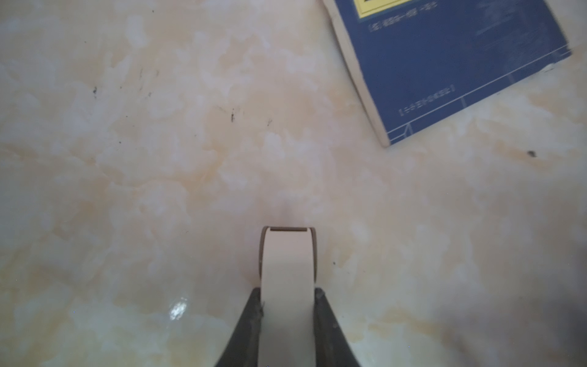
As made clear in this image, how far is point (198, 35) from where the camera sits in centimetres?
15.5

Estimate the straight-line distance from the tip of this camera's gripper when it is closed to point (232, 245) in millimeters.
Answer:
55

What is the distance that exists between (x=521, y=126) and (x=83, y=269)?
0.331m

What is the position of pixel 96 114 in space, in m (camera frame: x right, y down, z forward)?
(-0.129, -0.044, 0.140)

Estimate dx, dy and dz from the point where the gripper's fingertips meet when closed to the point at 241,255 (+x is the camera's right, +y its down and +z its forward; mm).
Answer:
(-28, -7, 40)

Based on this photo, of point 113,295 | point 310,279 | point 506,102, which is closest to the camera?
point 310,279

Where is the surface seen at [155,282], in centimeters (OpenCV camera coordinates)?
(-8.1, 5.8, 12.8)

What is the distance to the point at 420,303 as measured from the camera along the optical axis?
14.0 centimetres

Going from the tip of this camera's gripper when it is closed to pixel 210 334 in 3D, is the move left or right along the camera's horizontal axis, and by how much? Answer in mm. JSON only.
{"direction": "left", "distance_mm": 45}

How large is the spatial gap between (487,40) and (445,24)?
1.47 inches

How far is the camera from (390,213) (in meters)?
0.147

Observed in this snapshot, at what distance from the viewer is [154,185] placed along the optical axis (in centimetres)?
13.6

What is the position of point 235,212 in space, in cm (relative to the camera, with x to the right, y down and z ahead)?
(-3.4, 1.8, 13.8)

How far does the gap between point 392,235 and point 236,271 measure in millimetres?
110

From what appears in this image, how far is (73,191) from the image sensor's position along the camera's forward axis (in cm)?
13.2

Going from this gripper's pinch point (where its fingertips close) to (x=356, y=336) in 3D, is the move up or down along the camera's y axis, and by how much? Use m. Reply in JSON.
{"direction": "down", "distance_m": 0.042}

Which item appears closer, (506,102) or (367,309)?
(367,309)

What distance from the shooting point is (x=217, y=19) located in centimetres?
15.8

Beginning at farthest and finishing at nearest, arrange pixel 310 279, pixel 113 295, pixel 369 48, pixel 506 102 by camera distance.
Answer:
pixel 506 102 > pixel 369 48 > pixel 113 295 > pixel 310 279

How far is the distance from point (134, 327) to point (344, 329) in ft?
0.427

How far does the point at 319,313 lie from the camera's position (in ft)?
0.249

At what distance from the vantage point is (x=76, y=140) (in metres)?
0.136

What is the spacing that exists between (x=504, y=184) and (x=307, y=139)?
15.6 centimetres

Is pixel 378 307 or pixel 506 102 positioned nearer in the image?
pixel 378 307

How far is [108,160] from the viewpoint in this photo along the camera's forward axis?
0.136m

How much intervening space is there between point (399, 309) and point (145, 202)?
0.181 meters
